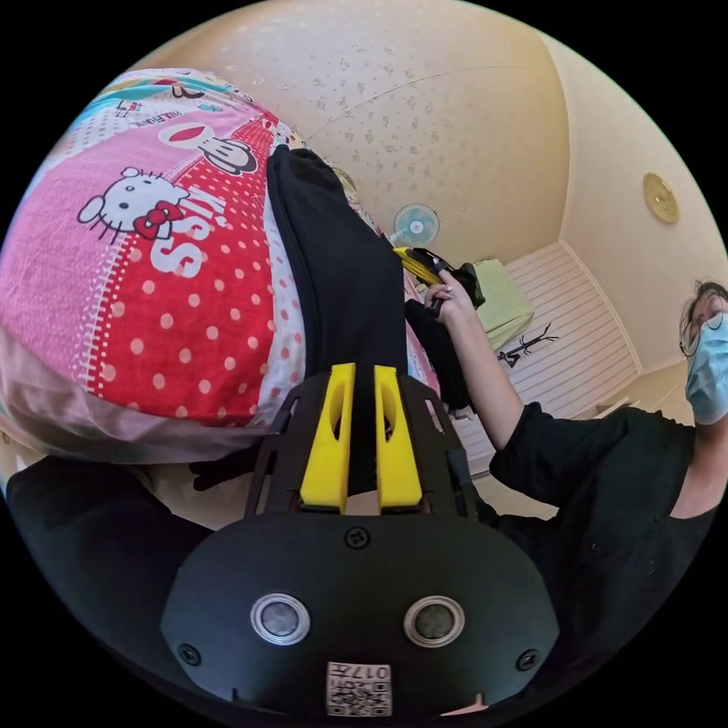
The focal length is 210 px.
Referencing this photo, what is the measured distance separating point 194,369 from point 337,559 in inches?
4.56

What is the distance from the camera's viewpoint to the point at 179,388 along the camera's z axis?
0.089m

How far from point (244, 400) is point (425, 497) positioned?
0.127 metres

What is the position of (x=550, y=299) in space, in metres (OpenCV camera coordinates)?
(2.272, -0.914, 1.991)

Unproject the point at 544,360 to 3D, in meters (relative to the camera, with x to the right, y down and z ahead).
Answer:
(2.051, -0.151, 1.988)

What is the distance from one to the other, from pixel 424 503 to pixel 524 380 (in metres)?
2.714

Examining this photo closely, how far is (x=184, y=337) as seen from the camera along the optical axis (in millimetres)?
91

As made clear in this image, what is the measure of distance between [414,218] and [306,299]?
1678mm

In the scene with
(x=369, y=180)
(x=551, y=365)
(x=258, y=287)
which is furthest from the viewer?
(x=551, y=365)

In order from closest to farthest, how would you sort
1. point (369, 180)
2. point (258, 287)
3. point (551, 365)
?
point (258, 287) → point (369, 180) → point (551, 365)

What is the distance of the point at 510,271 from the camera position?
7.446ft

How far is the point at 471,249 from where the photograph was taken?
2002mm

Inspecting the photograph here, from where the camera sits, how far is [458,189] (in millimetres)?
1344

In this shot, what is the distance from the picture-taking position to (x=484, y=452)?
2.312m

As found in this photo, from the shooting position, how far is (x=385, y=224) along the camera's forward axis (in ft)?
5.244

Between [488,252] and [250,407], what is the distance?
9.388 feet

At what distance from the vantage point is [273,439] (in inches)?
3.09

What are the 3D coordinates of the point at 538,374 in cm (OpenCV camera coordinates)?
(196.9, 1.6, 201.5)

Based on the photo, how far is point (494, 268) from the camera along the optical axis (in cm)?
212.0

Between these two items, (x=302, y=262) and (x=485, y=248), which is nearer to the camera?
(x=302, y=262)

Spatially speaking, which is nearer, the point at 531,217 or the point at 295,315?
the point at 295,315

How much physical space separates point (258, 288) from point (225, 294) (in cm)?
2.9

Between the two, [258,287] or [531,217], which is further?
[531,217]
